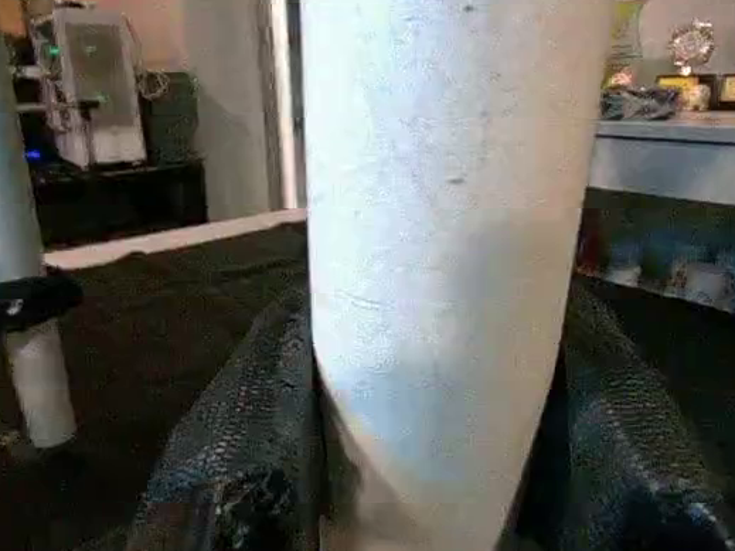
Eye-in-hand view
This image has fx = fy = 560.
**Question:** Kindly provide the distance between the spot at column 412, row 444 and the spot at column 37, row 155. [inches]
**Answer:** About 58.5 in

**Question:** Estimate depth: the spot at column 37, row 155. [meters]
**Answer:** About 1.301 m

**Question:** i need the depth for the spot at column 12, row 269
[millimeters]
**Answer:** About 324 mm

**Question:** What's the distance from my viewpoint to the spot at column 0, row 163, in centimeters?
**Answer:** About 30.9 cm

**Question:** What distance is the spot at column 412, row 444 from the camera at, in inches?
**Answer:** About 3.1 in

